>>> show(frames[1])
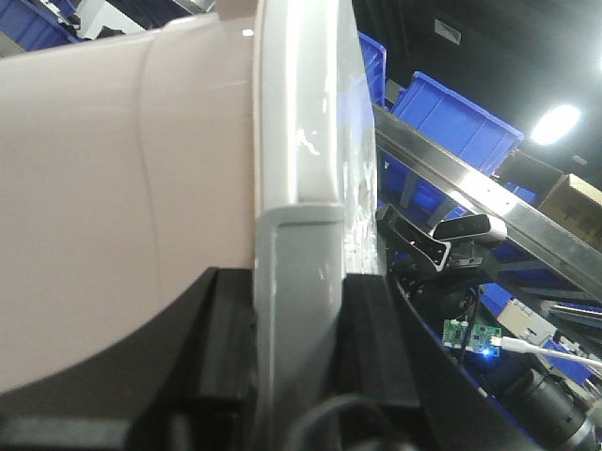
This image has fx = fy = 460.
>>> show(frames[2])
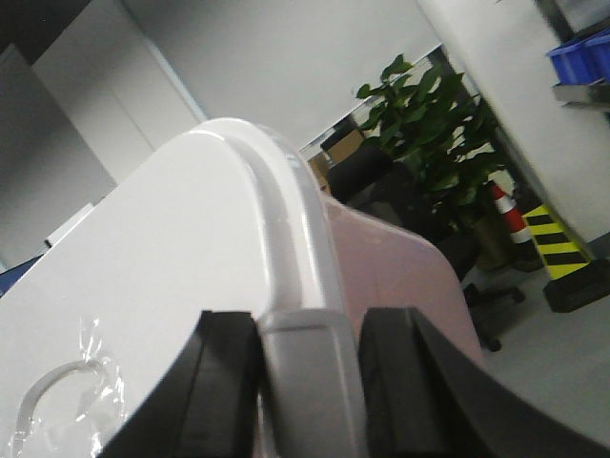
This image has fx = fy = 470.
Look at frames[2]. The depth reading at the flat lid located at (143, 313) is 168 mm.
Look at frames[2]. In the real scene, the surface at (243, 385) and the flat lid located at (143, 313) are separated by 97 mm, point to point.
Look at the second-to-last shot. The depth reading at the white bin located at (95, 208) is 146 mm.
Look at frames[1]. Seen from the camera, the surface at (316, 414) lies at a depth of 95 mm.
